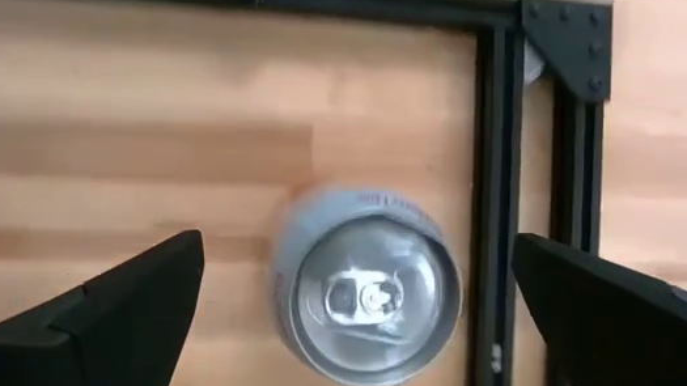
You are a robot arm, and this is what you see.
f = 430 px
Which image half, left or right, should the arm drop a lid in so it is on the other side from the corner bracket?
left
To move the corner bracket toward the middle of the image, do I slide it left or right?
left
